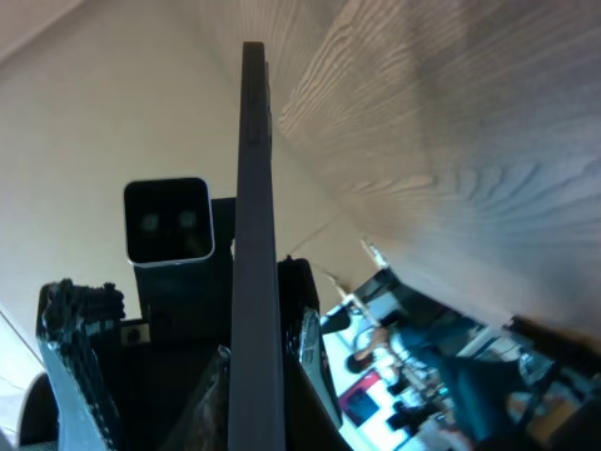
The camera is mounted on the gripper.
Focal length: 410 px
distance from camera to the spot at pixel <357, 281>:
916 millimeters
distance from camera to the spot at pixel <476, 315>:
596 millimeters
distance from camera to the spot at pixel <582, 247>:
287 millimeters
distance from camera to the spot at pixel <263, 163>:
96 millimeters
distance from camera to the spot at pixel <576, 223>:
274 millimeters
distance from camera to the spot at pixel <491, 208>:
349 millimeters
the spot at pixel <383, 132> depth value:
413 millimeters
